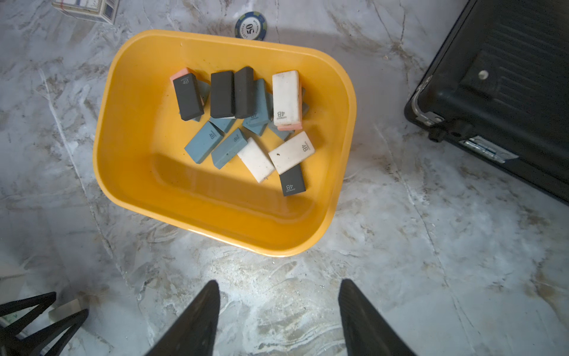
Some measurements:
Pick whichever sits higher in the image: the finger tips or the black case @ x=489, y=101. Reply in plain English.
In the image, the black case @ x=489, y=101 appears higher than the finger tips.
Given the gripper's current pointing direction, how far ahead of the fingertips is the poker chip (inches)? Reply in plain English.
The gripper's remaining advance to be level with the poker chip is 9.1 in.
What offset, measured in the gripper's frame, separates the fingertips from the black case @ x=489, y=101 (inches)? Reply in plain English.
To bring the fingertips to the black case, the gripper must move 5.8 in right, 2.7 in up and 3.5 in forward.
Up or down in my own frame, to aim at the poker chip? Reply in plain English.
As shown by the wrist cam, the gripper reaches the poker chip in aim by moving up.
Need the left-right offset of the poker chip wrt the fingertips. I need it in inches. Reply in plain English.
The left-right offset of the poker chip with respect to the end effector is 1.4 in left.
